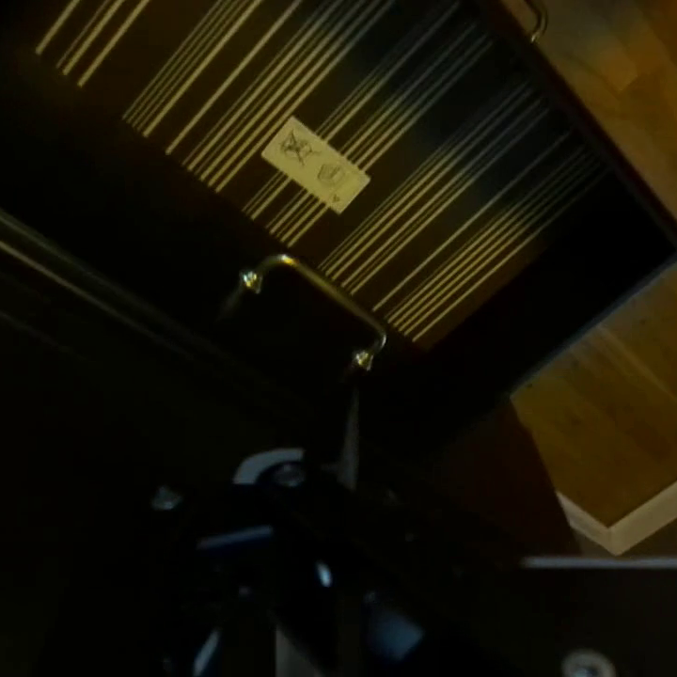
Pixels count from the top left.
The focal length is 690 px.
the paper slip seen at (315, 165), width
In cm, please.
5.0
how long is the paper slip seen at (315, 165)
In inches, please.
3.9
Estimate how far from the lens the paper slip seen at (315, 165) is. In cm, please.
67.9
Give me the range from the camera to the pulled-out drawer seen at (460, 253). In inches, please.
29.9
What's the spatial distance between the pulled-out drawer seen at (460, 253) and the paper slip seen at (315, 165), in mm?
186
